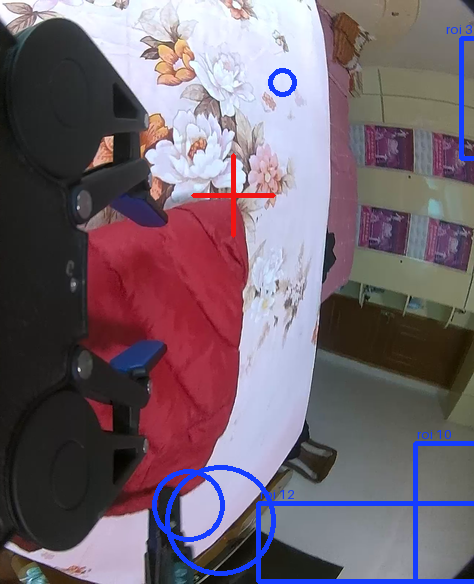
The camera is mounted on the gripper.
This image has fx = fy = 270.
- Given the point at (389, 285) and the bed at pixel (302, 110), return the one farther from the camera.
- The point at (389, 285).
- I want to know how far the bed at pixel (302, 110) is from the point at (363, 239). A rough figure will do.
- 7ft.
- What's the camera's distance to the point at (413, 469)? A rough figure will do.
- 5ft.
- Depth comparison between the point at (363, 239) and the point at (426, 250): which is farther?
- The point at (363, 239).
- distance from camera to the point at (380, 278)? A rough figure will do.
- 7ft.
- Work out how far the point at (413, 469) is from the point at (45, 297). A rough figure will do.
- 9ft.
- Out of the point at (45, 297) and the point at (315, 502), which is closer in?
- The point at (45, 297).
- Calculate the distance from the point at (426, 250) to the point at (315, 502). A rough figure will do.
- 7ft.
